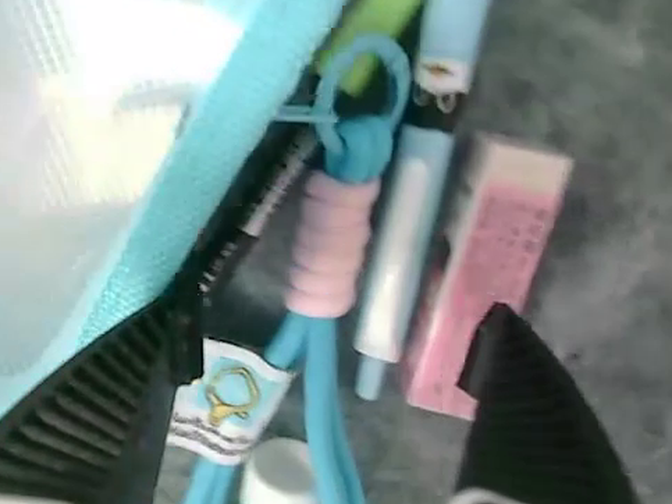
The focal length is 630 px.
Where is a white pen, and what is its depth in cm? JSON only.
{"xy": [397, 263], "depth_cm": 13.5}
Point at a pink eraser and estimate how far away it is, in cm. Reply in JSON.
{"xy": [491, 263], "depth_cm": 13.0}
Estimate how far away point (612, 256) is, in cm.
14.0
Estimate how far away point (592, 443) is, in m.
0.087
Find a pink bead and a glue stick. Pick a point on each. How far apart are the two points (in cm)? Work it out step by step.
Pink bead: at (331, 249), depth ≈ 13.2 cm
Glue stick: at (278, 490), depth ≈ 14.9 cm
Offset in the image plane ≈ 5.9 cm
Depth offset = 14.9 - 13.2 = 1.7 cm
Total distance = √(offset in the image plane² + depth offset²) = √(5.9² + 1.7²) = 6.1 cm
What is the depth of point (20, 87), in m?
0.135
